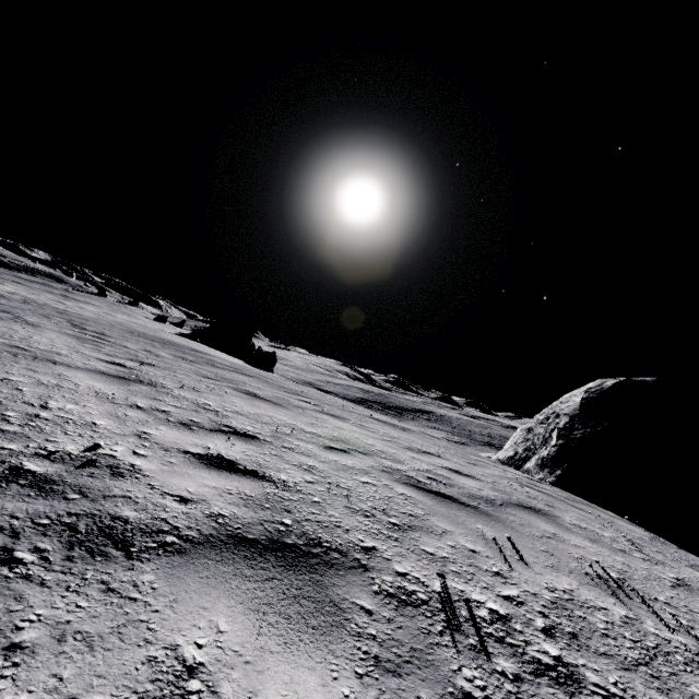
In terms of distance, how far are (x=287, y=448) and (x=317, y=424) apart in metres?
2.12

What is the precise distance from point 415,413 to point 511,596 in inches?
2765

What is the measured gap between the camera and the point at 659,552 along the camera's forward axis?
5.23 metres

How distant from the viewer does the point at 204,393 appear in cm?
555

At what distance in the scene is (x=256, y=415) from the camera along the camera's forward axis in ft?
16.8

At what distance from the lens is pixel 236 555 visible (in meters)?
1.68

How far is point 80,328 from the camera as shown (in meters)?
9.57

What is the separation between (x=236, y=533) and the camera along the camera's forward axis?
73.3 inches

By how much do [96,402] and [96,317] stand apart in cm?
1610

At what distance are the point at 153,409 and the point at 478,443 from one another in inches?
2300

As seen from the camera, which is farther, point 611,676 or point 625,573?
point 625,573

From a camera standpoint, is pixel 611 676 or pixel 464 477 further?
pixel 464 477

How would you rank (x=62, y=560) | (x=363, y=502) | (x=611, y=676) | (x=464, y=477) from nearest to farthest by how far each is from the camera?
1. (x=62, y=560)
2. (x=611, y=676)
3. (x=363, y=502)
4. (x=464, y=477)

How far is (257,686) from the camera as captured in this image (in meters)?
1.07

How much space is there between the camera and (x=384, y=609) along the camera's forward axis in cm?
165

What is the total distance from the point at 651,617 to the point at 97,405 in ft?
15.9

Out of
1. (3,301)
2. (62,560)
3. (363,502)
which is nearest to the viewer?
(62,560)

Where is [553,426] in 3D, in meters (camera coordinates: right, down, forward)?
(6.75, 2.55, 11.59)

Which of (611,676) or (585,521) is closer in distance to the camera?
(611,676)

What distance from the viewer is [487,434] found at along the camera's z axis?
64.2m

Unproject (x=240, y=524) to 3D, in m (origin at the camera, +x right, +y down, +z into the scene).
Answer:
(-0.61, 0.98, 1.96)

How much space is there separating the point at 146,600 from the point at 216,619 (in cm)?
26

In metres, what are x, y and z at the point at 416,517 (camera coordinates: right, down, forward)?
(0.57, 1.43, 2.99)
